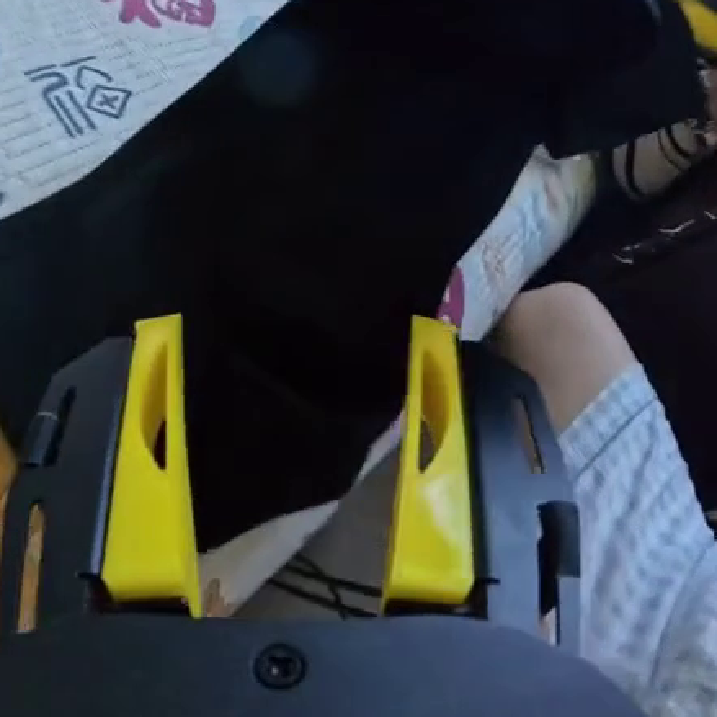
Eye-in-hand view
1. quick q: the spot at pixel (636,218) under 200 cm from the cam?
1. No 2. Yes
2.
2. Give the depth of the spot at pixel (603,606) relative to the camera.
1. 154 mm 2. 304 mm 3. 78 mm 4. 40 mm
2.
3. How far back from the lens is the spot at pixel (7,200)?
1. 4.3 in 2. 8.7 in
2.
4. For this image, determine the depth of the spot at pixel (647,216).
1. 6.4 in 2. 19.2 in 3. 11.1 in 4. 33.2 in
4.
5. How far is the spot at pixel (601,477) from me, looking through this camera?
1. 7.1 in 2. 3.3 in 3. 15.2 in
3.
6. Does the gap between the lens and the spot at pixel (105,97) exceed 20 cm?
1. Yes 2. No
1.
